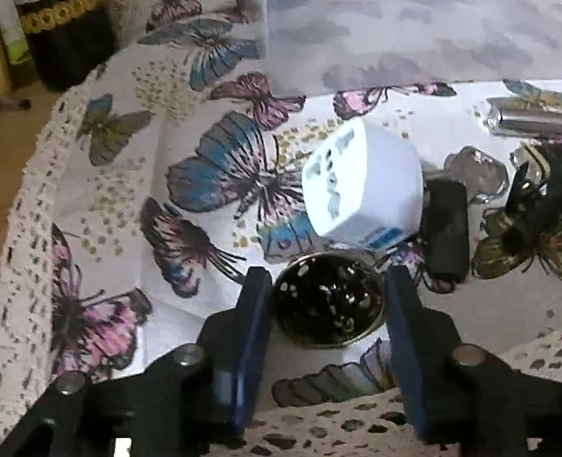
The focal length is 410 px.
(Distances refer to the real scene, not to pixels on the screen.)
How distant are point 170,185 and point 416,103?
0.460 feet

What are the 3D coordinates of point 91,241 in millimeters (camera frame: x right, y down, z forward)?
(-76, 7, 148)

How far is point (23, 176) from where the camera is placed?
0.618ft

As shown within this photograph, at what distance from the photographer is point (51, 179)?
0.580ft

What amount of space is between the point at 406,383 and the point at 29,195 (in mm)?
184

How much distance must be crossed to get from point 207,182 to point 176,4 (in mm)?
202

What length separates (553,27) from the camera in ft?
0.631

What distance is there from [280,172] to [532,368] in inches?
5.05

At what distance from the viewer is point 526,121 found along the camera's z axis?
0.183 m

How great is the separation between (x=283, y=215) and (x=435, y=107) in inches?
4.47

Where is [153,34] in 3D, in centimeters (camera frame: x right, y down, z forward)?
(-9.7, -13.7, 26.0)

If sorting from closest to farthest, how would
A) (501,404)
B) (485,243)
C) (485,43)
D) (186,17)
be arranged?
(501,404)
(485,243)
(485,43)
(186,17)

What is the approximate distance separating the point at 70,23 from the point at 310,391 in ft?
0.858

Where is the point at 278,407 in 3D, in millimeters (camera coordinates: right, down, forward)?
(-2, 52, 109)

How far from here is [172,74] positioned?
0.237 metres

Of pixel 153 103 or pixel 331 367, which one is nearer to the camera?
pixel 331 367

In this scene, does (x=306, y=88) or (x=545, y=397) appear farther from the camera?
(x=306, y=88)

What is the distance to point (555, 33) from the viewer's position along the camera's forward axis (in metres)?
0.197

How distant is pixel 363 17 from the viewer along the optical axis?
0.179 meters

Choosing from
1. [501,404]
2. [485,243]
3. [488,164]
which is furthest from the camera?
[488,164]

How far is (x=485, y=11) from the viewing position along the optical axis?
18.2 centimetres

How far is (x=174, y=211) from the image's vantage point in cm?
15.7

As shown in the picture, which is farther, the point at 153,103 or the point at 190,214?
the point at 153,103
